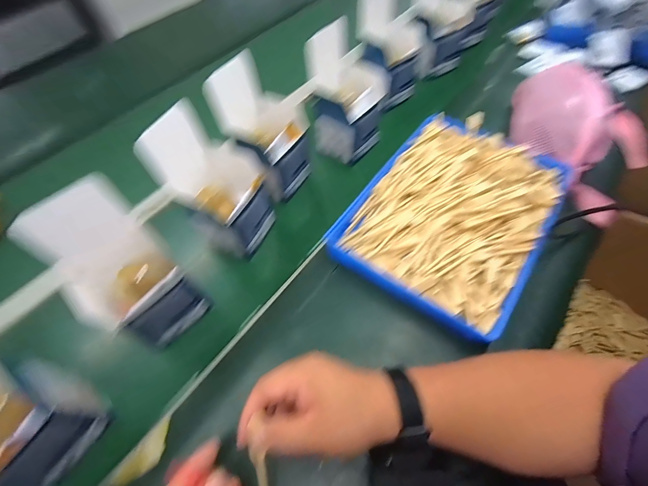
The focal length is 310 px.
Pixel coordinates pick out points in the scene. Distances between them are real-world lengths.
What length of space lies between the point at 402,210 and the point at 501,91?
0.43 m

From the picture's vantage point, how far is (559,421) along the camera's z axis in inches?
10.35

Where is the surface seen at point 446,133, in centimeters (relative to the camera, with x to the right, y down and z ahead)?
(20.2, -18.1, 50.7)

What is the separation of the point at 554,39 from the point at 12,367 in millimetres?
1072

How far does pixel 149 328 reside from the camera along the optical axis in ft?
1.13

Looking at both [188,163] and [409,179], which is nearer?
[188,163]

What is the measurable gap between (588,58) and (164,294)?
90.6cm

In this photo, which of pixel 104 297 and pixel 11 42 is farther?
pixel 11 42

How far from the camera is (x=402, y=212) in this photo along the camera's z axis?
0.45 meters

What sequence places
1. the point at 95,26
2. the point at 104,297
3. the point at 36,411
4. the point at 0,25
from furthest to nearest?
the point at 95,26 > the point at 0,25 > the point at 104,297 > the point at 36,411

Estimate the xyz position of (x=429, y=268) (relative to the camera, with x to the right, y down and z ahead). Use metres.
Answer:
(0.134, 0.032, 0.389)

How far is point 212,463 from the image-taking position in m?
0.27

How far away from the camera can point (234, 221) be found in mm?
387

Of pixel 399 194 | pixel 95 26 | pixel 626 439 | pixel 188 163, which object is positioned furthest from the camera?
pixel 95 26

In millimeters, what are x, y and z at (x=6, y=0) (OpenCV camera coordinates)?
(-1569, -1203, 1526)

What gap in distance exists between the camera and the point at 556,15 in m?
0.71

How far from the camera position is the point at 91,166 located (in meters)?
0.66

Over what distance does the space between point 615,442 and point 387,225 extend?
300 millimetres

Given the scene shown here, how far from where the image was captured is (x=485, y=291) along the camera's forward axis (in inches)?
14.60

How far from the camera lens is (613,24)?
657 millimetres

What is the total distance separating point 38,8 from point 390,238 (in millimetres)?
2338

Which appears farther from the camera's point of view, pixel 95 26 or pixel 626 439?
pixel 95 26

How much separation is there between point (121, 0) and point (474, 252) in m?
2.39
